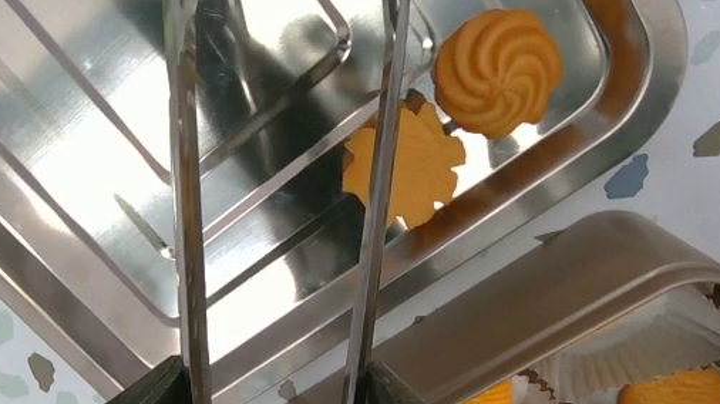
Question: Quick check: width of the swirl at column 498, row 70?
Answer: 4.0 cm

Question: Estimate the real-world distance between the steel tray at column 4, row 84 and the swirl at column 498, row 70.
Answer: 17.7 cm

